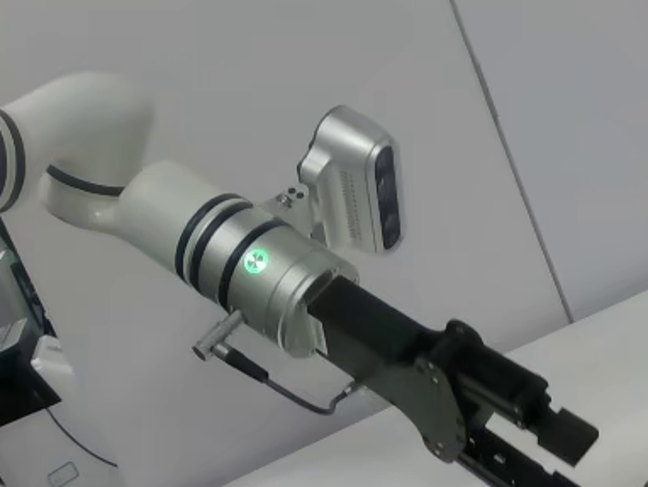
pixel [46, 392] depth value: 175.9 centimeters
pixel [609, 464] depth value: 61.5 centimeters
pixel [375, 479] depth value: 73.1 centimeters
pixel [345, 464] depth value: 78.1 centimeters
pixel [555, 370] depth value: 79.9 centimeters
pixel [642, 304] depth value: 87.1 centimeters
